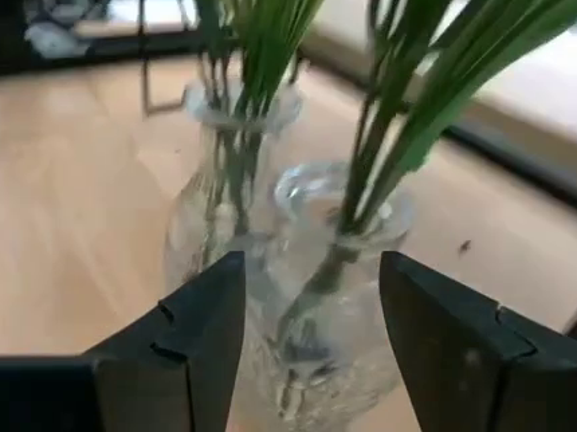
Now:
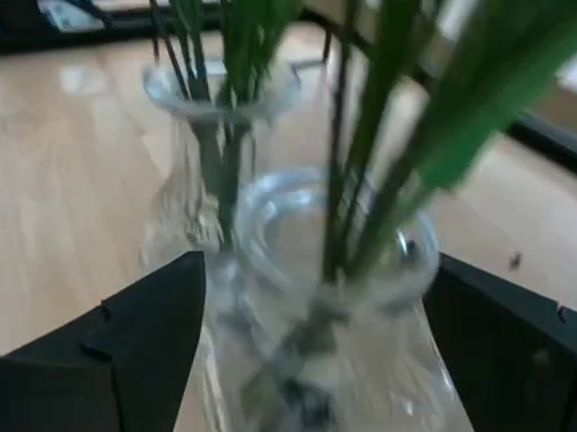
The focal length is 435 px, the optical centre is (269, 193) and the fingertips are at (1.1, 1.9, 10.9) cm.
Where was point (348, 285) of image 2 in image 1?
[356, 235]
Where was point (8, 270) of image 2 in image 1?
[32, 270]
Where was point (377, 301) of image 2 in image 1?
[374, 247]
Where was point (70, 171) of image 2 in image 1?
[74, 182]
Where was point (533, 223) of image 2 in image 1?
[477, 215]
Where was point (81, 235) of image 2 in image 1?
[94, 237]
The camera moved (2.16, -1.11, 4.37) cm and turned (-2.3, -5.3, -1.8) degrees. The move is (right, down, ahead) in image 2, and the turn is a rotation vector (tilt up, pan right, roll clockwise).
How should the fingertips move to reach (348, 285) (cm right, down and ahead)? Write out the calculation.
Match in image 1: (356, 235)
Lens distortion: small
Corrected for the turn = (356, 235) rotated by (2.3, 5.3, 1.8) degrees = (397, 222)
Disparity in y = 222 - 285 = -63 px
Pixels from centre = 222 - 193 = 29 px
Depth = (focal length * move down - pixels from centre * move ahead) / disparity = (435 * (-1.11) - 29 * 4.37) / (-63) = (-482.85 - 126.73) / (-63) = -609.58 / (-63) = 9.7 cm
Right of the camera = (x - centre x) * depth / focal length = (348 - 269) * 9.7 / 435 = 1.8 cm
Down from the camera = (y - centre y) * depth / focal length = (285 - 193) * 9.7 / 435 = 2.1 cm
From the fingertips = (right, down, depth) - fingertips = (1.8, 2.1, 9.7) - (1.1, 1.9, 10.9) = (0.7, 0.2, -1.2) cm
Would closing now pinch that exact spot? yes
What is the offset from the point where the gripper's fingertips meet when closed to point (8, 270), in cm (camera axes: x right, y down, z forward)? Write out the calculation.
Match in image 1: (32, 270)
Lens distortion: small
Corrected for the turn = (32, 270) rotated by (2.3, 5.3, 1.8) degrees = (81, 243)
Disparity in x = 81 - 8 = 73 px
Pixels from centre = 81 - 269 = -188 px
Depth = (focal length * move right - pixels from centre * move ahead) / disparity = (435 * 2.16 - (-188) * 4.37) / 73 = (939.6 - (-821.56)) / 73 = 1761.16 / 73 = 24.1 cm
Right of the camera = (x - centre x) * depth / focal length = (8 - 269) * 24.1 / 435 = -14.5 cm
Down from the camera = (y - centre y) * depth / focal length = (270 - 193) * 24.1 / 435 = 4.3 cm
From the fingertips = (right, down, depth) - fingertips = (-14.5, 4.3, 24.1) - (1.1, 1.9, 10.9) = (-15.6, 2.4, 13.2) cm
Would closing now pinch that exact spot? no
